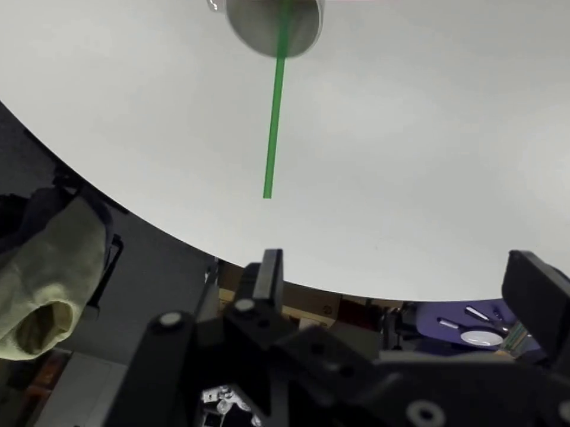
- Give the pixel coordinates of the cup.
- (255,26)
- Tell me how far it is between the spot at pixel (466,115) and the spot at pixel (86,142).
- 63.0 cm.
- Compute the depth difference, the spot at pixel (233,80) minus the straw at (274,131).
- 18.0 cm.
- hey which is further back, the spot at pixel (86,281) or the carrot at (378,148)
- No carrot in this image.
